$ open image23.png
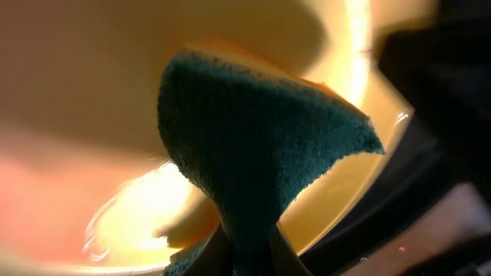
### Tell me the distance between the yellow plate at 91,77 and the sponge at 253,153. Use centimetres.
5.4

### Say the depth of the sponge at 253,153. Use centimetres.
6.8

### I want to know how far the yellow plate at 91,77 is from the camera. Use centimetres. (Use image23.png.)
7.5

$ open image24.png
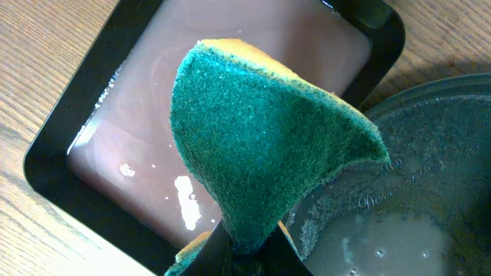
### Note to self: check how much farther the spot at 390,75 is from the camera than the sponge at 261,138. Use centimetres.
15.2

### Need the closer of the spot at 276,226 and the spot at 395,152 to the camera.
spot at 276,226

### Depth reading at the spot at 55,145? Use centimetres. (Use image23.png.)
8.1

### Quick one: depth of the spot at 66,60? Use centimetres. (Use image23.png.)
7.0

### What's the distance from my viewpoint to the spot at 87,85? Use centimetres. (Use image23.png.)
7.5

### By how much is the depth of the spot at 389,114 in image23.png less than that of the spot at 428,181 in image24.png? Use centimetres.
8.6

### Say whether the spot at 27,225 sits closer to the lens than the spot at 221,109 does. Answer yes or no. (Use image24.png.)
No.

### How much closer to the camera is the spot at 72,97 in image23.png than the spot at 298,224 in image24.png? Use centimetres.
15.9

